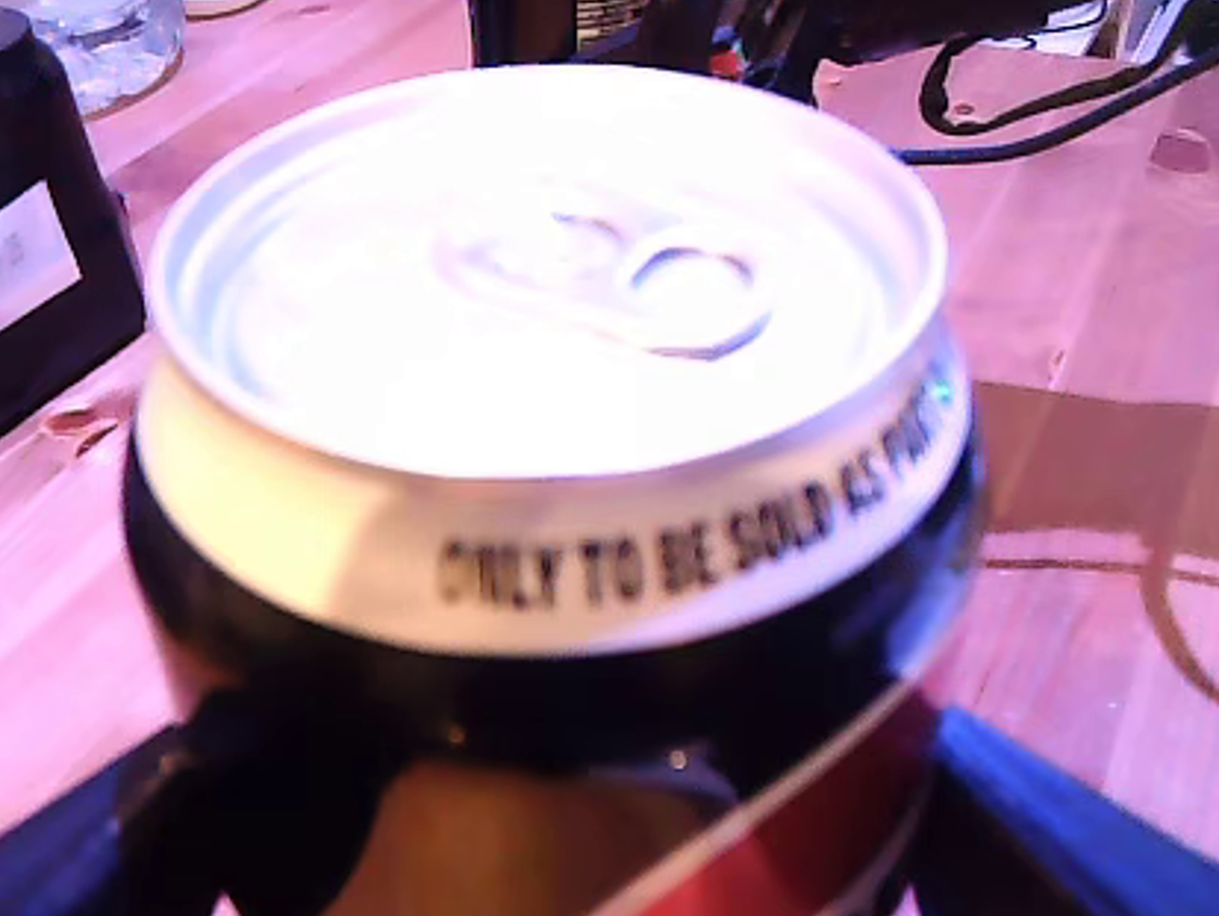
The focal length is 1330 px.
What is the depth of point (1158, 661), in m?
0.351
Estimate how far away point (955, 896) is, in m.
0.112
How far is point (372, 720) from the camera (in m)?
0.083
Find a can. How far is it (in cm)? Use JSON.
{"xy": [557, 493], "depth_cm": 7.8}
